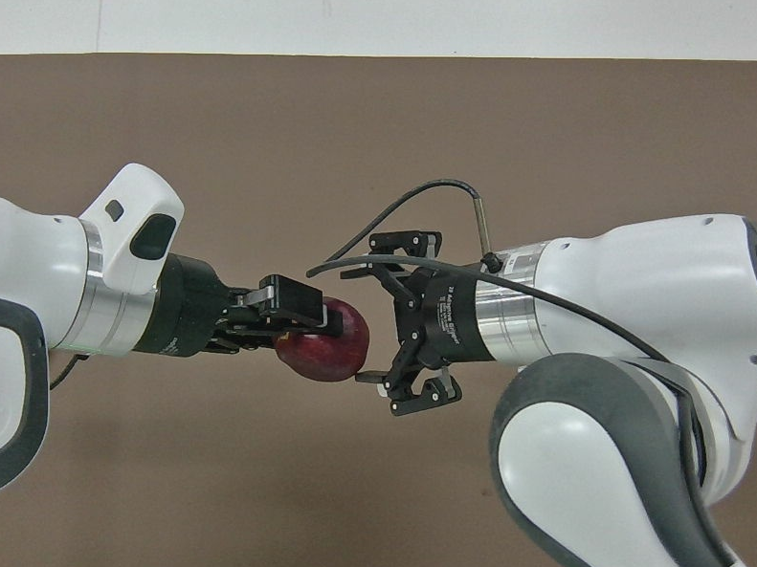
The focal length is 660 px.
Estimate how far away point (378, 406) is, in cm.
86.3
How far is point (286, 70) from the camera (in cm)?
92.8
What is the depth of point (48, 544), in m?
0.82
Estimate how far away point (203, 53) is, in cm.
93.2
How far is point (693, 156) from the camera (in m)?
0.92
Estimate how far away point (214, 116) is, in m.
0.92
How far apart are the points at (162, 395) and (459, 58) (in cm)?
62.1
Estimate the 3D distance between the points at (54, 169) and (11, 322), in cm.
61.8
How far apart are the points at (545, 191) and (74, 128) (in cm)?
65.9
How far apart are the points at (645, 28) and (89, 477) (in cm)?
98.3
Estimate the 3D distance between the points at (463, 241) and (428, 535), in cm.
39.2
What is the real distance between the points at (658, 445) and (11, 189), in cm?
89.4
